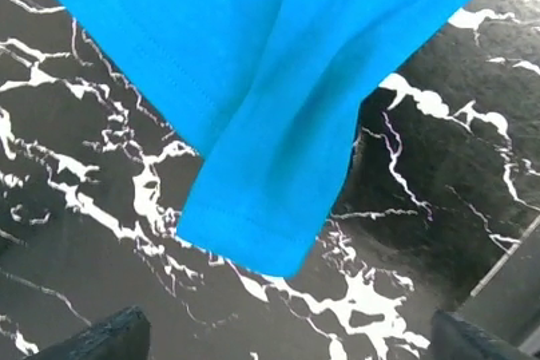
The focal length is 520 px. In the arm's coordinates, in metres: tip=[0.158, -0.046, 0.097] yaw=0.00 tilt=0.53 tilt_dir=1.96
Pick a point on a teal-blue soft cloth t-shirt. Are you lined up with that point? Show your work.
Teal-blue soft cloth t-shirt: pixel (257, 34)
Going straight down, the gripper lands at: (336, 222)
Gap right in the picture ≈ -0.035 m
Gap up in the picture ≈ 0.078 m
Picture right, in the arm's axes = (cos(yaw), sin(yaw)) = (cos(0.00), sin(0.00)) = (1.000, 0.000)
Picture up, in the arm's axes = (-sin(yaw), cos(yaw)) = (0.000, 1.000)
Move = gap right × picture right + gap up × picture up = -0.035 × (1.000, 0.000) + 0.078 × (0.000, 1.000) = (-0.035, 0.078) m
Goal = tip + move = (0.158, -0.046) + (-0.035, 0.078) = (0.123, 0.032) m
Length of the move = √((-0.035)² + 0.078²) = 0.085 m
Lined up (within 0.02 m)? 0.085 ≥ 0.02, so no
